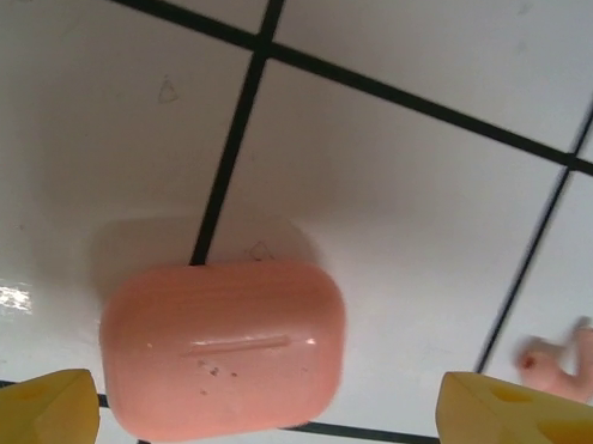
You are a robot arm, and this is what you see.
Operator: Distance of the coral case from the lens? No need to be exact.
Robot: 11 centimetres
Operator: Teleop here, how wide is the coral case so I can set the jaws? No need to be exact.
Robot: 6 centimetres
